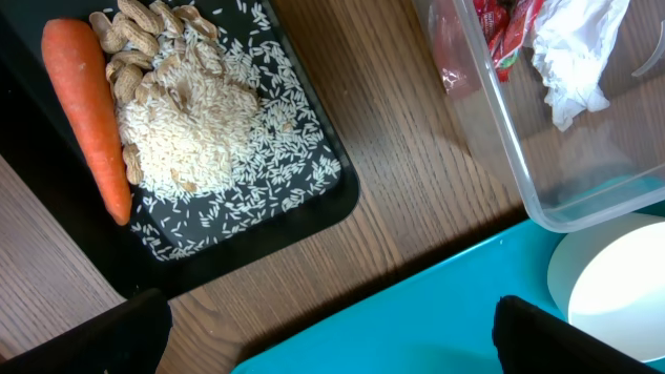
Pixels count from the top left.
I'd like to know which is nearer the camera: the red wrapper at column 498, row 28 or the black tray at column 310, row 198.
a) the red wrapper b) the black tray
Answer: a) the red wrapper
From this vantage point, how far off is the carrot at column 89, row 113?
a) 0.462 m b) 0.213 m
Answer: b) 0.213 m
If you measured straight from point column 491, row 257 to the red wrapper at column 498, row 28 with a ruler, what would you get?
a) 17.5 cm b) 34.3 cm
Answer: a) 17.5 cm
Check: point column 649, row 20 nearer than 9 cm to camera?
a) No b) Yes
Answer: a) No
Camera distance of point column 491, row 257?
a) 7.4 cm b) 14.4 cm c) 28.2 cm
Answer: c) 28.2 cm
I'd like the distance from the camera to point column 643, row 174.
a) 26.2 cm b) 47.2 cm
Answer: a) 26.2 cm
